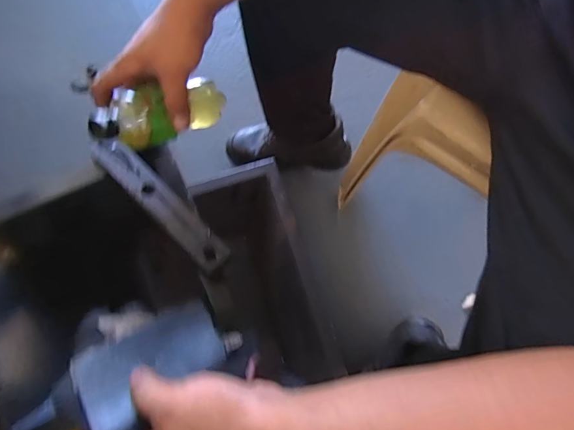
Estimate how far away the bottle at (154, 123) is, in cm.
42.5
